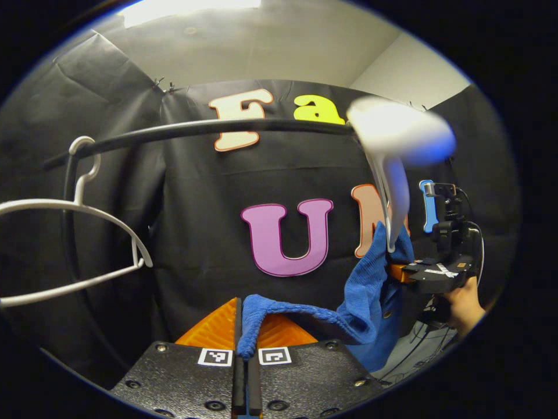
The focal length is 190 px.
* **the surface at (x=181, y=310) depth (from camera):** 48 centimeters.
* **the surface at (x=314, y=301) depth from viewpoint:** 59 centimeters.
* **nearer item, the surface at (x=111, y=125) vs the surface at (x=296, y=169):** The surface at (x=111, y=125).
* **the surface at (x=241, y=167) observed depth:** 61 centimeters.
